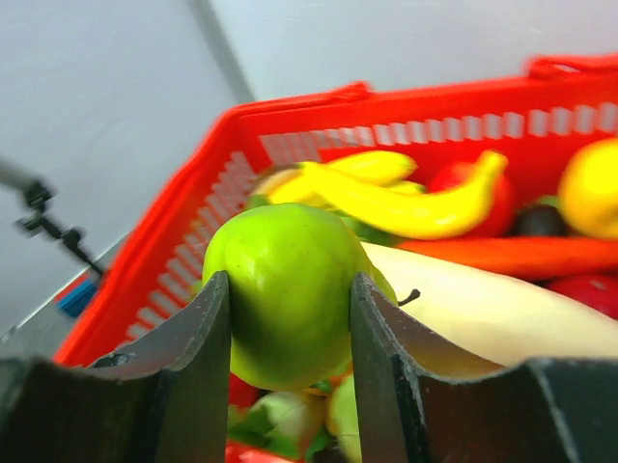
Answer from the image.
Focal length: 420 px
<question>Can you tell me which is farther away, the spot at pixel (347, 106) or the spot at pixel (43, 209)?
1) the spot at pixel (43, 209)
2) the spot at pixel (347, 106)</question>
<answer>1) the spot at pixel (43, 209)</answer>
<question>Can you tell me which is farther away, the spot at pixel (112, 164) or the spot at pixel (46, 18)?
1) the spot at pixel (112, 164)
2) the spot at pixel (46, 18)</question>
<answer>1) the spot at pixel (112, 164)</answer>
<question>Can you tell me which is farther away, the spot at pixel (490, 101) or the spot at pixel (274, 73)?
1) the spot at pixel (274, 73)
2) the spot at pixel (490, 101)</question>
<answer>1) the spot at pixel (274, 73)</answer>
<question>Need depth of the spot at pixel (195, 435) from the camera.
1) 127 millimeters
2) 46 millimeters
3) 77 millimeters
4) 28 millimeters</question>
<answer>3) 77 millimeters</answer>
